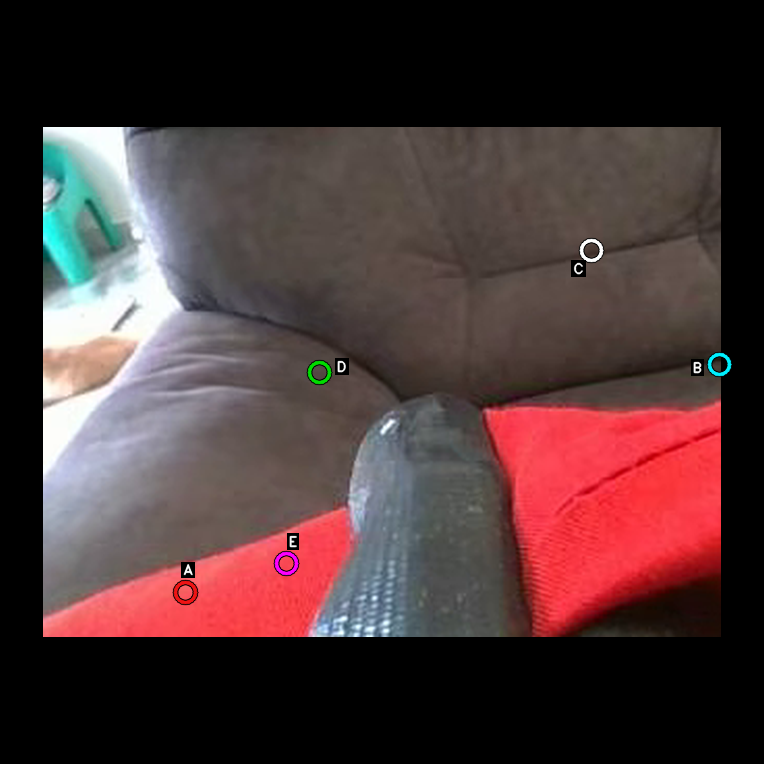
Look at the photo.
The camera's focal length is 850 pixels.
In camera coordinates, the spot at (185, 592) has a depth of 10.3 cm.
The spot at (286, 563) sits 10.2 cm from the camera.
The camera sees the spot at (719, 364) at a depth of 79.6 cm.
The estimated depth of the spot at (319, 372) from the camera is 77.9 cm.
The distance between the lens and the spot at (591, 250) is 78.6 cm.
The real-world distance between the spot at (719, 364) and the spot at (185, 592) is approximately 77.8 cm.
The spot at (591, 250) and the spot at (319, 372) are 28.0 cm apart.
